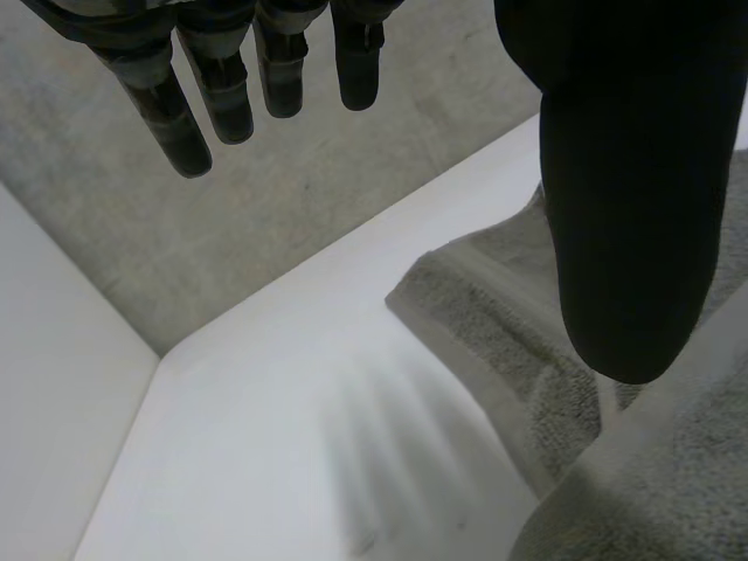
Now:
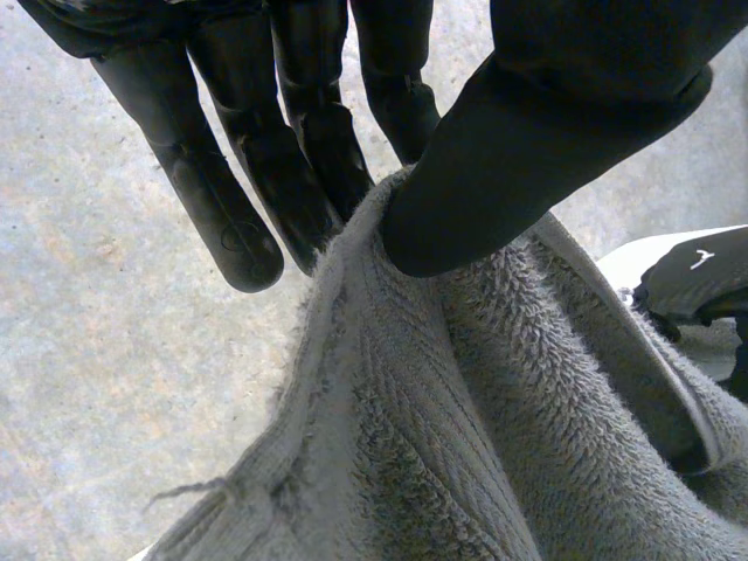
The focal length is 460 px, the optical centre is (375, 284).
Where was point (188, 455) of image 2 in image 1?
[268, 221]
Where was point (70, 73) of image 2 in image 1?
out of view
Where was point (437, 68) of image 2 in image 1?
out of view
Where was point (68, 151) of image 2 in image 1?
out of view
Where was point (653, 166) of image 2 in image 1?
out of view
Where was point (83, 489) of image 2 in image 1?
[182, 249]
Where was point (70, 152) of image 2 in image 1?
out of view
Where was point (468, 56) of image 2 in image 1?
out of view
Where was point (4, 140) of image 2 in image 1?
out of view
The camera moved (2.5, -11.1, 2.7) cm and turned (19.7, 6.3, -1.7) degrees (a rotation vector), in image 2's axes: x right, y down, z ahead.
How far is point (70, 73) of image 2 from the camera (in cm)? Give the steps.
Match in image 1: out of view, so can't triangulate
Estimated depth ≈ 63.1 cm
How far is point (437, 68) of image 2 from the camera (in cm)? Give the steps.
Match in image 1: out of view, so can't triangulate
Estimated depth ≈ 83.1 cm
